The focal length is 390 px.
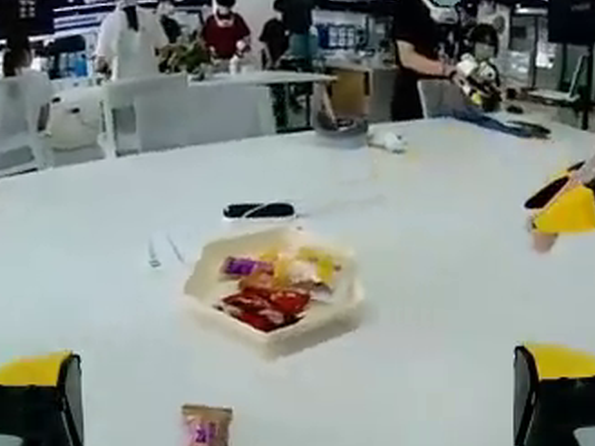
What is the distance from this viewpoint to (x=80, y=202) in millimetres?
700

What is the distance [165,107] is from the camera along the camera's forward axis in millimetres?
1065

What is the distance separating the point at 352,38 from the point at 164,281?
5.52m

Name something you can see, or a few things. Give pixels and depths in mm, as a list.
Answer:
- pale hexagonal container (318, 314): 412 mm

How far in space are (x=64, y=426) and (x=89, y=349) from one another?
342 mm

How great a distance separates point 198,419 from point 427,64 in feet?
5.45

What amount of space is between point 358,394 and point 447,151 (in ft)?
2.91

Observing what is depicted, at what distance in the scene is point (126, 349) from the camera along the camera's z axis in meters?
0.36

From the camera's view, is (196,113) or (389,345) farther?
(196,113)

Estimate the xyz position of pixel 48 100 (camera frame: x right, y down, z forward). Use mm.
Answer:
(-1420, -651, 1758)

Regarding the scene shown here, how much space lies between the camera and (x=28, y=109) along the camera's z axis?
1623mm

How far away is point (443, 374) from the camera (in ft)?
1.11

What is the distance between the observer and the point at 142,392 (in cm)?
31.4

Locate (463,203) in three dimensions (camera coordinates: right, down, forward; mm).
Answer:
(324, -31, 702)

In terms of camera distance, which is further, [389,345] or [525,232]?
[525,232]

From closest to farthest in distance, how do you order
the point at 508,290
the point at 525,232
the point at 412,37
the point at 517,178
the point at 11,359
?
1. the point at 11,359
2. the point at 508,290
3. the point at 525,232
4. the point at 517,178
5. the point at 412,37

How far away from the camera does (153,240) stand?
574mm

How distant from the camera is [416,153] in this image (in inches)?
39.82
